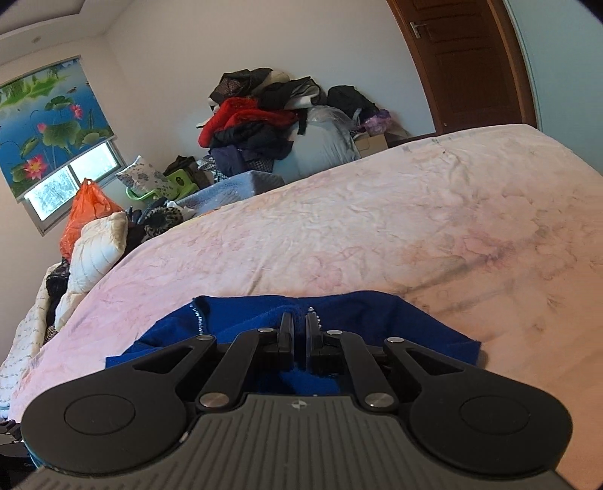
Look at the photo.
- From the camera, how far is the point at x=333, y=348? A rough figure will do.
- roughly 9 centimetres
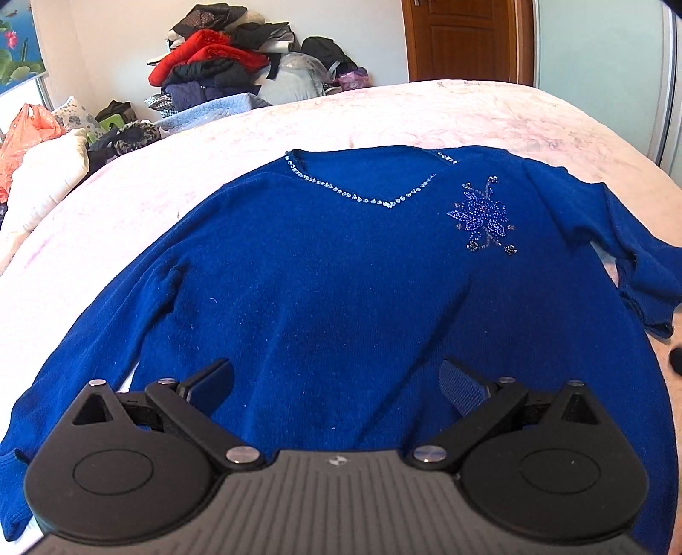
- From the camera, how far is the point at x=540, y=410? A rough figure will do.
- roughly 8 centimetres
